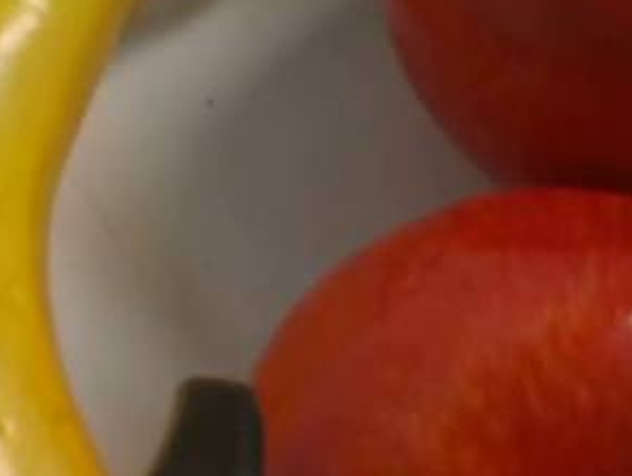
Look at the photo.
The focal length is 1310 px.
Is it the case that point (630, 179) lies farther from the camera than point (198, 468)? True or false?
true
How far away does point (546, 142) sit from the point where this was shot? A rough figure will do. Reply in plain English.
Point (546, 142) is at a depth of 6 in.
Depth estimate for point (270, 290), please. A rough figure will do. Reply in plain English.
The z-distance from the camera to point (270, 290) is 8 in.
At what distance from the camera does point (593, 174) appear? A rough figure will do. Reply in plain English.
The scene depth at point (593, 174) is 6 in.
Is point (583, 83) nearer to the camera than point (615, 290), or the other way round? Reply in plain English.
Of the two, point (615, 290) and point (583, 83), the one nearest the camera is point (615, 290).
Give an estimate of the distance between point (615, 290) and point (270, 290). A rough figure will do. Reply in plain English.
Between point (615, 290) and point (270, 290), the distance is 3 in.
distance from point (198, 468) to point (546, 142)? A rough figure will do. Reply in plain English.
Between point (198, 468) and point (546, 142), the distance is 3 in.
